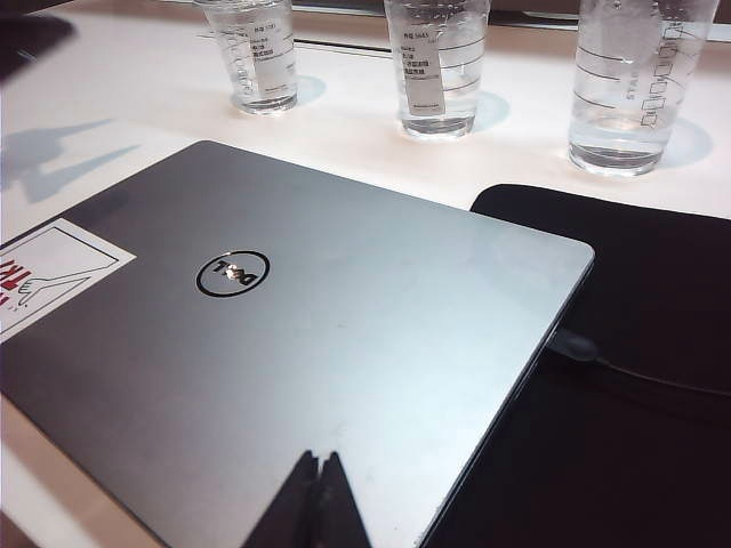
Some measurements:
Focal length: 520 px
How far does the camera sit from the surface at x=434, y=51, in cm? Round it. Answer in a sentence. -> The surface at x=434, y=51 sits 39 centimeters from the camera.
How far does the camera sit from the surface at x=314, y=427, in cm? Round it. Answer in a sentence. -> The surface at x=314, y=427 sits 21 centimeters from the camera.
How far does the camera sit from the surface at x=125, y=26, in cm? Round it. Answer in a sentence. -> The surface at x=125, y=26 sits 87 centimeters from the camera.
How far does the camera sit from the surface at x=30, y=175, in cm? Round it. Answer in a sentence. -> The surface at x=30, y=175 sits 46 centimeters from the camera.
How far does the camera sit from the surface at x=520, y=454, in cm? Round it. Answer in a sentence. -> The surface at x=520, y=454 sits 21 centimeters from the camera.
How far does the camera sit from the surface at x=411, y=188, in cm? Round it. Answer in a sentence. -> The surface at x=411, y=188 sits 39 centimeters from the camera.
